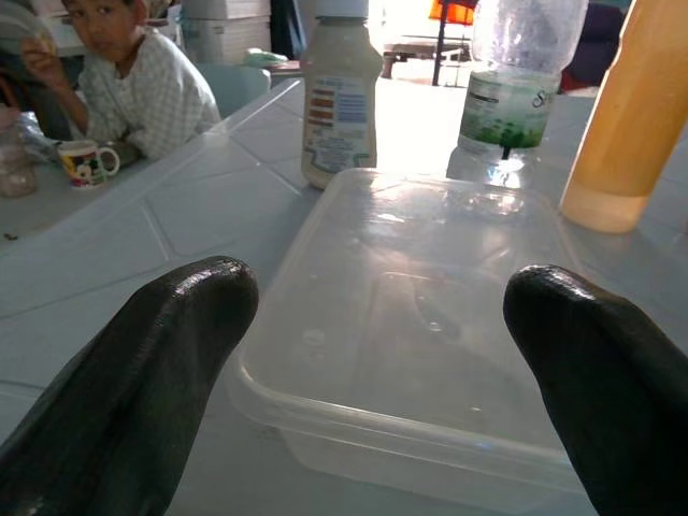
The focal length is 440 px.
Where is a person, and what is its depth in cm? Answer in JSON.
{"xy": [139, 86], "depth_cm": 107.7}
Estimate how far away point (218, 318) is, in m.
0.087
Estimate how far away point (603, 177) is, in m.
0.299
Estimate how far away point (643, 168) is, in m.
0.286
